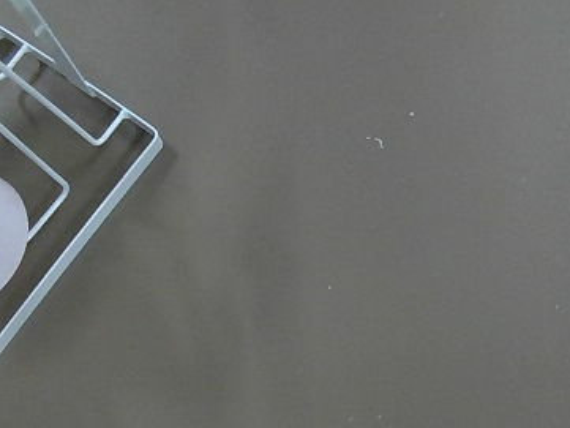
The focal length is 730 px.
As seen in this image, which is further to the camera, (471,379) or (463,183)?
(463,183)

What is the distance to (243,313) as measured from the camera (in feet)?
1.335

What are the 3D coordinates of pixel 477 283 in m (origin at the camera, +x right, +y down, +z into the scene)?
(0.107, 0.039, 0.407)

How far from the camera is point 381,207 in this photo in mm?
423

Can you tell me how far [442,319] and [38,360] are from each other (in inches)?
8.90

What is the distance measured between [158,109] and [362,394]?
0.206m

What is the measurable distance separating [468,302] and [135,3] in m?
0.271

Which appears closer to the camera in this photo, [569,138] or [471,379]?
[471,379]

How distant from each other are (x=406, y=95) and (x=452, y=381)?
0.169 m

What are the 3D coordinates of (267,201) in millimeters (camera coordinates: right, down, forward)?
(-10, -7, 426)

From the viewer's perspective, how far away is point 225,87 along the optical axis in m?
0.449

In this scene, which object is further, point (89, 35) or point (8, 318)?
point (89, 35)

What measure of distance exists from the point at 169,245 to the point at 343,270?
0.100 m

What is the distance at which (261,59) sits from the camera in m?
0.453

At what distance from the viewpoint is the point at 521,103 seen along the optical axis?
0.438m

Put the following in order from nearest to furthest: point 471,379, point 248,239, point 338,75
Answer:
1. point 471,379
2. point 248,239
3. point 338,75

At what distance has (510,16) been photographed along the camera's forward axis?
455 mm

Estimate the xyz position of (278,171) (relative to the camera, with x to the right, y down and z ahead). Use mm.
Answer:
(-4, -25, 431)

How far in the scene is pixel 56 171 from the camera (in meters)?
0.438

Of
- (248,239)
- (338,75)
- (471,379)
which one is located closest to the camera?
(471,379)

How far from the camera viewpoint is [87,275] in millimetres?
418

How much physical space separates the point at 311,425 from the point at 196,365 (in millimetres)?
71

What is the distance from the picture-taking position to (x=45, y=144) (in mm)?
443
